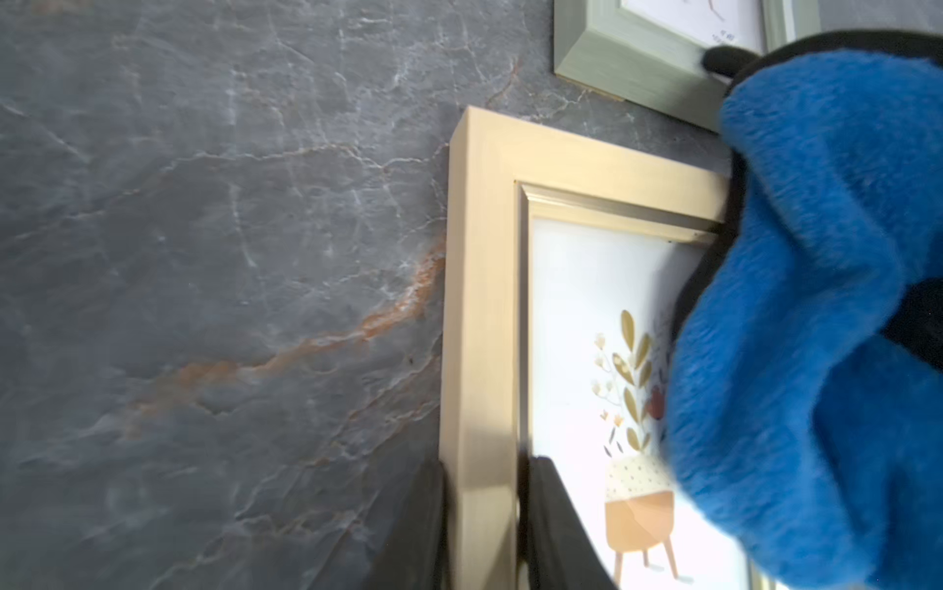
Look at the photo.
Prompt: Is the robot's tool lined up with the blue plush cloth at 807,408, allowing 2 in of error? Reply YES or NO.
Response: NO

